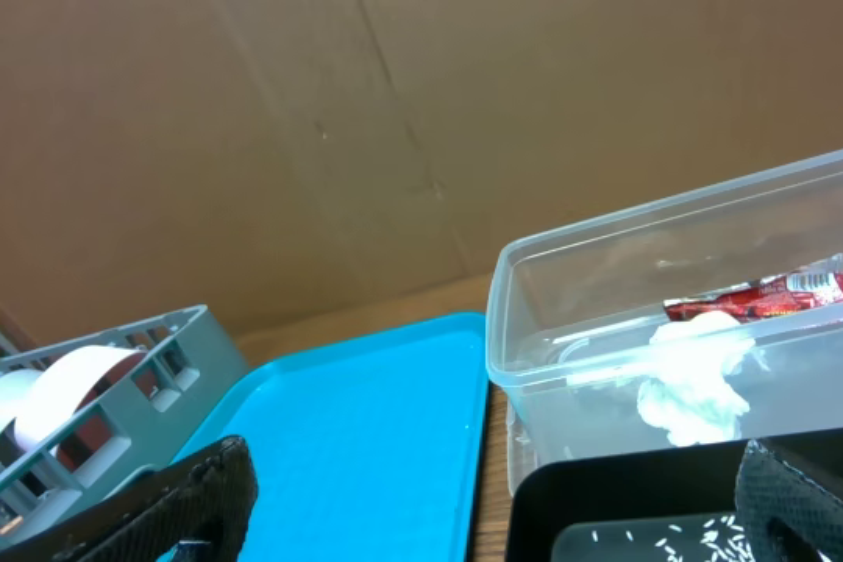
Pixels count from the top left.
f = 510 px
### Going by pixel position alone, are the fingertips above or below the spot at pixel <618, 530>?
Above

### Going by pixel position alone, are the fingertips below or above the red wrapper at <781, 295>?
Below

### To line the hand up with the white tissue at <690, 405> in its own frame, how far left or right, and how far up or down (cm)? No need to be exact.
Right by 10 centimeters, down by 10 centimeters

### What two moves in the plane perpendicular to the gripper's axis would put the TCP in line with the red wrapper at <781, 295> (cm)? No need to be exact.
Right by 20 centimeters, down by 9 centimeters

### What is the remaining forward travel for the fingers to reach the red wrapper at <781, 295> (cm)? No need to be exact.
Around 25 centimeters

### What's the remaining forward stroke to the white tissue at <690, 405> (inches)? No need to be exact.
Around 6 inches

